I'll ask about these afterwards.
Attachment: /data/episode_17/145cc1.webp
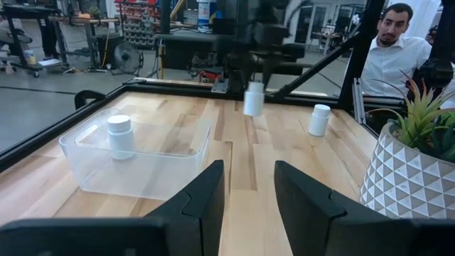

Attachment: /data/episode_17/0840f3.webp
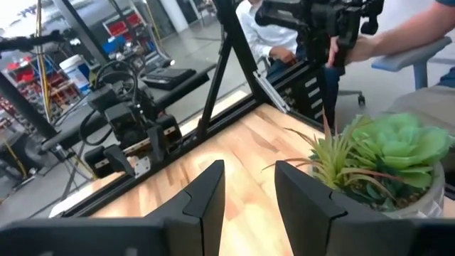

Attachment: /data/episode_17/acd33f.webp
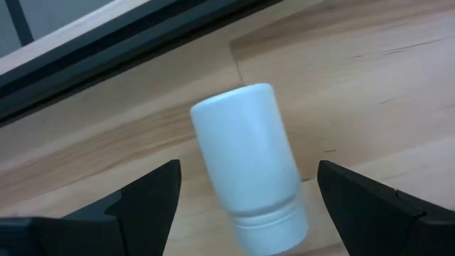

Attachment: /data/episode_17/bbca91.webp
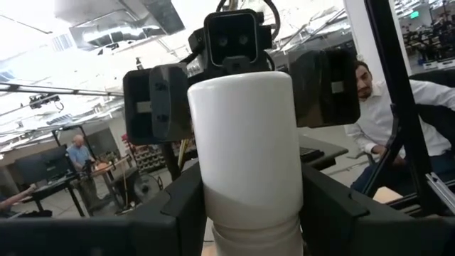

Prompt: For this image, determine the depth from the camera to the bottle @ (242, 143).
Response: 75mm, roughly.

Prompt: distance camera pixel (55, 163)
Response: Its depth is about 3503mm.

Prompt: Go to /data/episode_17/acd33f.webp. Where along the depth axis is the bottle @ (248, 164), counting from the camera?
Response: Approximately 101mm.

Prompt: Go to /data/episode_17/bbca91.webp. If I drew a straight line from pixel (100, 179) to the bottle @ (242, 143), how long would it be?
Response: Looks like 4281mm.

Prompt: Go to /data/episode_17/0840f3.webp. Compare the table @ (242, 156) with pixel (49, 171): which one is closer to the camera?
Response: It looks like the table @ (242, 156) is nearer.

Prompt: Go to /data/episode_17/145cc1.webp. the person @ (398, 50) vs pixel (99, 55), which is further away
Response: Pixel (99, 55) lies farther out.

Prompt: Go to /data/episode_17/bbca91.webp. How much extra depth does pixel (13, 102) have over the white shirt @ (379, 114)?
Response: Pixel (13, 102) is farther by 2453mm.

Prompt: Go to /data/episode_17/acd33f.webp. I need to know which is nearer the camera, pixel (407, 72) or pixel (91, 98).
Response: Pixel (407, 72) is closer to the camera.

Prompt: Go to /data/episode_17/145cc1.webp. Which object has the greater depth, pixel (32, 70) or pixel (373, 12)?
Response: Probably pixel (32, 70).

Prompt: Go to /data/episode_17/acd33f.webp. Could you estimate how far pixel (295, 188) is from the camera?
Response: Its depth is about 107mm.

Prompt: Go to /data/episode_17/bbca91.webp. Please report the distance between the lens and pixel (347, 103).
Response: Close to 185mm.

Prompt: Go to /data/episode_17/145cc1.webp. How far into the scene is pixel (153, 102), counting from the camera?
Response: It's about 650mm away.

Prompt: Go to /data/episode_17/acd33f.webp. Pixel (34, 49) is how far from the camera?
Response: Depth: 127mm.

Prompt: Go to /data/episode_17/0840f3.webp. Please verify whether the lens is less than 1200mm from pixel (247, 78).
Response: yes

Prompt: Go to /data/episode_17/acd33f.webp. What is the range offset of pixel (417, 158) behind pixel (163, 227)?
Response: Around 35mm deeper.

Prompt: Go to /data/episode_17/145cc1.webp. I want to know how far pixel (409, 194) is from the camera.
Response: That's 280mm.

